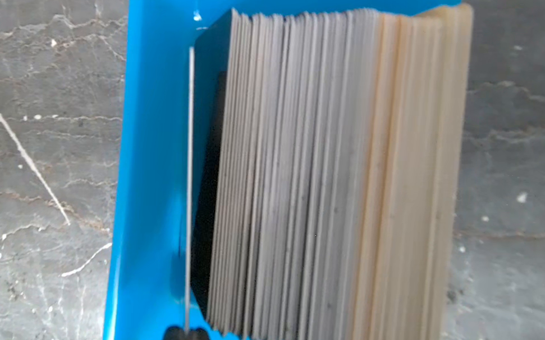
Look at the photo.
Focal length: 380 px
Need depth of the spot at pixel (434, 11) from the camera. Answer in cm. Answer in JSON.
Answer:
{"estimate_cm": 10.3}
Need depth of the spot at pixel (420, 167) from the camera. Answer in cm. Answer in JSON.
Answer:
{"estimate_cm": 10.6}
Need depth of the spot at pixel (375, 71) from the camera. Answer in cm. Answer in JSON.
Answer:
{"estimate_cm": 10.5}
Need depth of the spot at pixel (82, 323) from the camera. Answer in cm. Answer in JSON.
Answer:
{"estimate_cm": 17.1}
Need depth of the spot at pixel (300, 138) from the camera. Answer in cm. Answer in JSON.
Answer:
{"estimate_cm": 10.7}
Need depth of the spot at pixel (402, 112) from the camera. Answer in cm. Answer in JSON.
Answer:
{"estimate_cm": 10.4}
